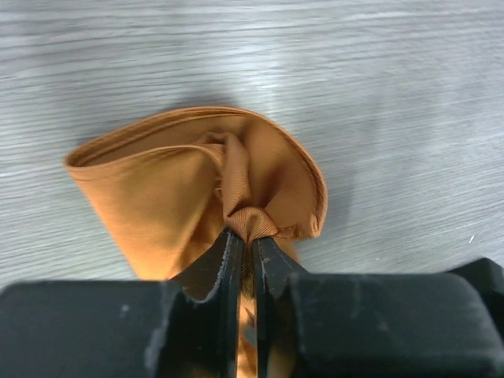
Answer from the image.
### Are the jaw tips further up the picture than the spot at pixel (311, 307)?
Yes

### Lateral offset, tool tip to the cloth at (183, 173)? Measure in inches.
Left 1 in

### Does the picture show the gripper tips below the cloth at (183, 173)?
Yes

